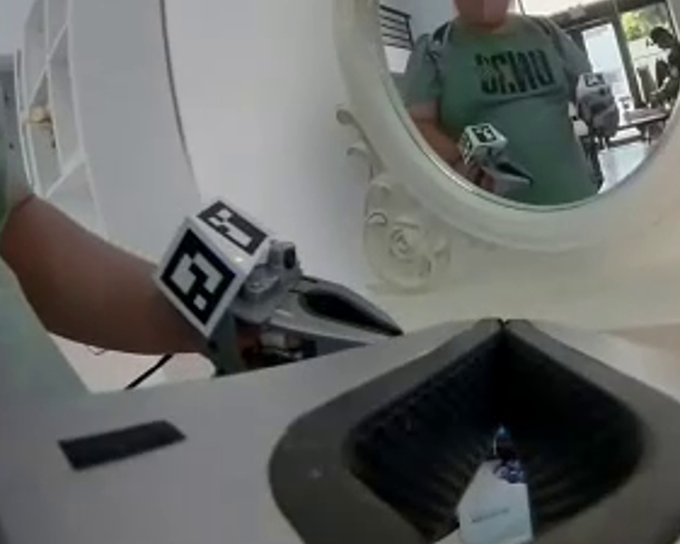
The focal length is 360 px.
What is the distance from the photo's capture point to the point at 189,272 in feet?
0.957

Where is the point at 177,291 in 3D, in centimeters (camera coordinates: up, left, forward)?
(-1.8, 12.1, 30.0)

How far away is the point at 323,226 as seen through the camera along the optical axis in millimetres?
726

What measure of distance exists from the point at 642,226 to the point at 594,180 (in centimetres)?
9.2

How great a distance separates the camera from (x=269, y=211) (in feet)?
2.702

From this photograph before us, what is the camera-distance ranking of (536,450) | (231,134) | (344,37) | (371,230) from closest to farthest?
(536,450) < (344,37) < (371,230) < (231,134)

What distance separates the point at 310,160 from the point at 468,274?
0.350 m

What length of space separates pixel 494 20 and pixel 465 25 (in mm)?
44

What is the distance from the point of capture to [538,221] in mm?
436

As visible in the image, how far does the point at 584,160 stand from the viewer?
39.3 centimetres

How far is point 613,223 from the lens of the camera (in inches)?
14.61

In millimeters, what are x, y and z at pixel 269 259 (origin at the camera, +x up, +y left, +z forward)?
(9, 57, 327)

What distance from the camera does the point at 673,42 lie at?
249mm

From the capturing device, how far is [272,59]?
65.7 cm

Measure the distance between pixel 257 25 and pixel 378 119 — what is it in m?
0.364

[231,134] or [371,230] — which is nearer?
[371,230]

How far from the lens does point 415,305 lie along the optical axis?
1.949 feet

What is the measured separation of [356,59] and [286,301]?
39.1cm

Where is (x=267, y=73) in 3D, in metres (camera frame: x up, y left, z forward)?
(0.366, 0.164, 0.678)

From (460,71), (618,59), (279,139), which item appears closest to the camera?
(618,59)

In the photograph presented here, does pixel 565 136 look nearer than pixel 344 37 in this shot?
Yes

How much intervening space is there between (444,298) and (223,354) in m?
0.354

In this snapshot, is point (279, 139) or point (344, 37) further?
point (279, 139)
